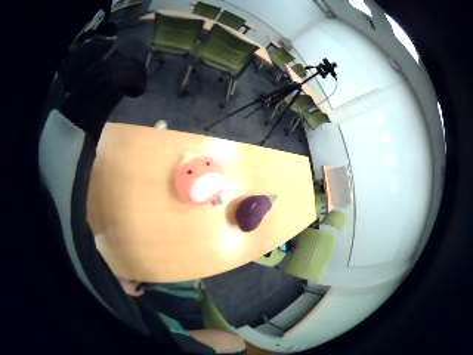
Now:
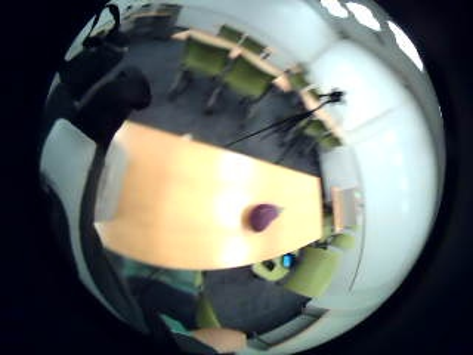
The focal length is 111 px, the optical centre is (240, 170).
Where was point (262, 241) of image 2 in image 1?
[255, 240]
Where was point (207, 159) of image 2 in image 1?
[168, 149]
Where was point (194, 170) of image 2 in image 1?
[151, 169]
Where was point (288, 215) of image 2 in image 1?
[281, 203]
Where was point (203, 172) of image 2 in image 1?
[163, 168]
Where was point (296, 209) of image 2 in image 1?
[289, 195]
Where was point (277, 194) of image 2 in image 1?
[266, 182]
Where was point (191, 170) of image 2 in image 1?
[147, 169]
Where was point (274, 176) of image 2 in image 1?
[261, 161]
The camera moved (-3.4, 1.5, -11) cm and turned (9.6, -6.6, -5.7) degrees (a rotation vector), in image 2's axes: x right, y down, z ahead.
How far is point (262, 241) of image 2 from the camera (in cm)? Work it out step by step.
Match in image 1: (255, 240)
Lens distortion: too large to triangulate
Estimated depth ≈ 41.2 cm
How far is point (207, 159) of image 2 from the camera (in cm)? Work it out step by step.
Match in image 1: (168, 149)
Lens distortion: too large to triangulate
Estimated depth ≈ 38.7 cm
